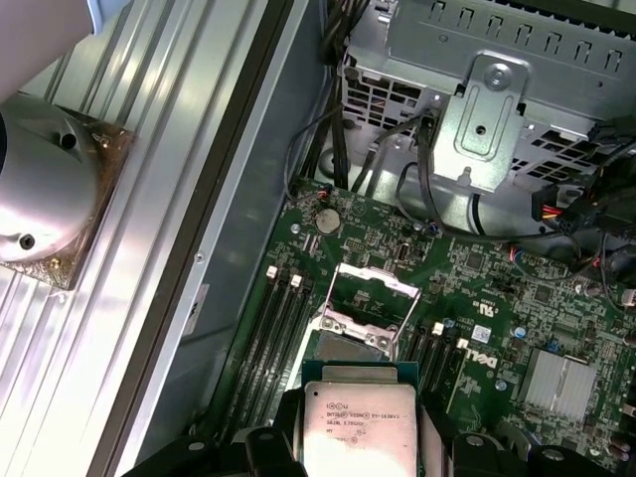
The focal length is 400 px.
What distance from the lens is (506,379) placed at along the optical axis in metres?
0.307

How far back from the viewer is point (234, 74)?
1.203 ft

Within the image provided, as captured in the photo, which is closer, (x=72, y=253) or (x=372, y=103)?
(x=372, y=103)

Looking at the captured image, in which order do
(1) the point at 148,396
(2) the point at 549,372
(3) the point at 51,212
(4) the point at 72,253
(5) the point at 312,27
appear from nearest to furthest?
(1) the point at 148,396 → (5) the point at 312,27 → (2) the point at 549,372 → (3) the point at 51,212 → (4) the point at 72,253

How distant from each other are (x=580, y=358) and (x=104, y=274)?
40.8 cm

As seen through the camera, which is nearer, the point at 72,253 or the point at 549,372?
the point at 549,372

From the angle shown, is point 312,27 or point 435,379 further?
point 435,379

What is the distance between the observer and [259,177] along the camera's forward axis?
227 millimetres

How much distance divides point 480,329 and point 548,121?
0.523ft

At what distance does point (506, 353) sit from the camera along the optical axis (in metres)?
0.307

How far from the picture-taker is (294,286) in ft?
1.037

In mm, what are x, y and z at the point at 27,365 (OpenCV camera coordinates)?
(-265, 109, 357)

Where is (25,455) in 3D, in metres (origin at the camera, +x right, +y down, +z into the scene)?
(-0.260, 0.188, 0.349)

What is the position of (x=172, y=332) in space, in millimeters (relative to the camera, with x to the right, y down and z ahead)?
(-65, 39, 178)

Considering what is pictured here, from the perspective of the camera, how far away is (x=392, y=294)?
1.047 ft

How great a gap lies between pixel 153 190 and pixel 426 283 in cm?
25.8

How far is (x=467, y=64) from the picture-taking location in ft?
0.819

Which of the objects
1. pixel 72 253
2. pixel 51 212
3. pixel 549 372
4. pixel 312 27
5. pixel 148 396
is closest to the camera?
pixel 148 396

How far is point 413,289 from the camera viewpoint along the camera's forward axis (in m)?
0.269

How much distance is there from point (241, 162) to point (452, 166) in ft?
0.441

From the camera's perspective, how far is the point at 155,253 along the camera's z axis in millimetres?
359

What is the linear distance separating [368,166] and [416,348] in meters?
0.159

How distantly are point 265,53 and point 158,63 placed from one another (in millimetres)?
241
